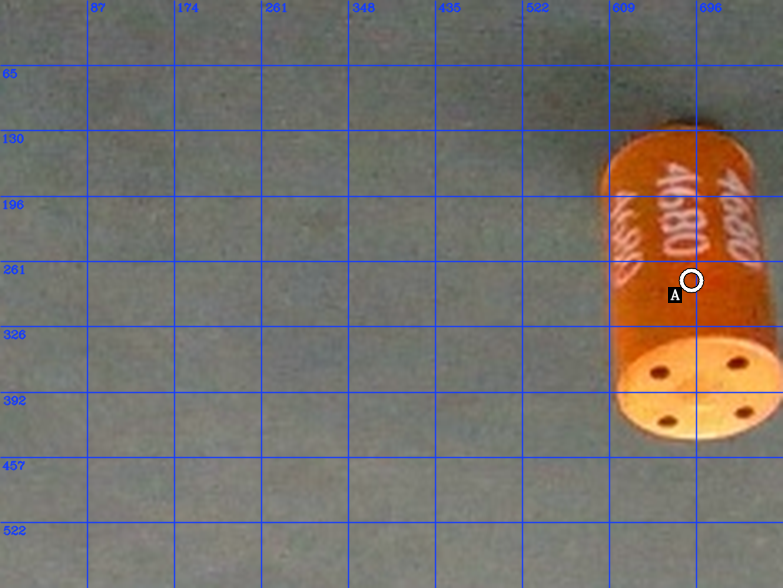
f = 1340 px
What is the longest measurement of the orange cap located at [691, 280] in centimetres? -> 9.1
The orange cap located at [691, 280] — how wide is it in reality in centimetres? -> 4.2
